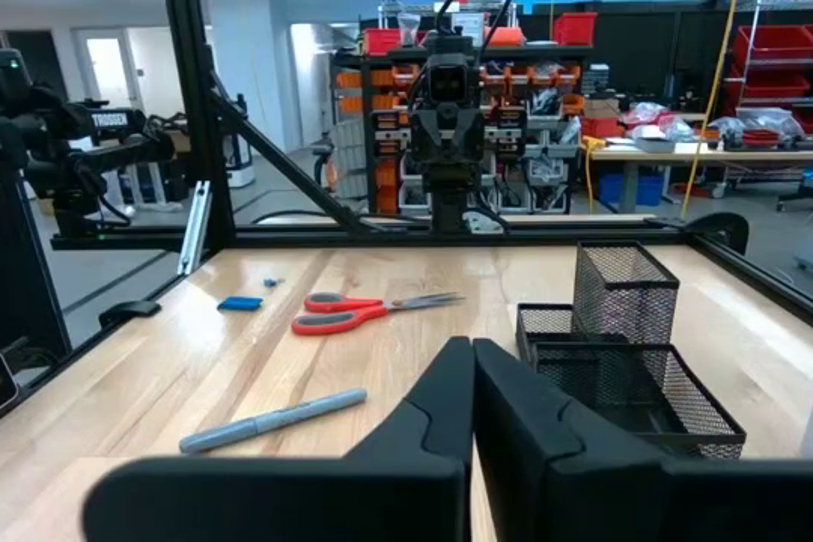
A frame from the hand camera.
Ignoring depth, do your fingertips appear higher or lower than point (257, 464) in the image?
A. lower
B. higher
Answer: B
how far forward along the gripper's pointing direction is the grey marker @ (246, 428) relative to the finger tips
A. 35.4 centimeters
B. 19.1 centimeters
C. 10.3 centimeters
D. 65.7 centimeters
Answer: B
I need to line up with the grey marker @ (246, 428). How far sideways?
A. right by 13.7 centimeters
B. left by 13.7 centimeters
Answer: B
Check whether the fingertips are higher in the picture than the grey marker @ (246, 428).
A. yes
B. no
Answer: A
